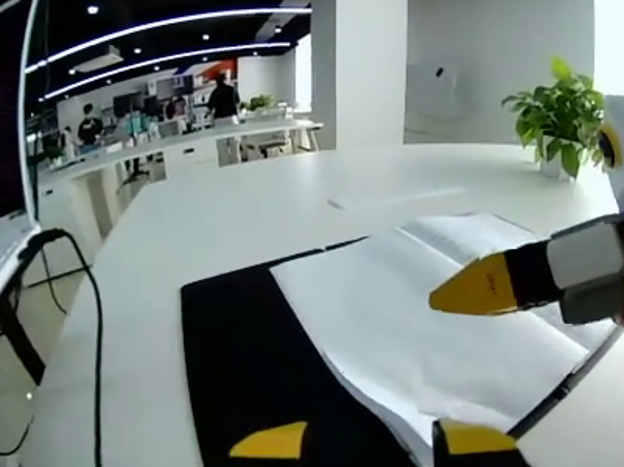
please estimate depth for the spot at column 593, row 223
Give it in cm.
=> 9.4 cm.
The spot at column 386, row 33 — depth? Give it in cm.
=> 260.9 cm.
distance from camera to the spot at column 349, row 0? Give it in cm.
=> 238.4 cm.
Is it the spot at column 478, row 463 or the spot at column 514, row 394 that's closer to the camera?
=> The spot at column 478, row 463.
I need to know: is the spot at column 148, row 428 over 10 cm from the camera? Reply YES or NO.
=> YES.
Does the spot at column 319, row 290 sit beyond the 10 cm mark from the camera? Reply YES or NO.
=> YES.
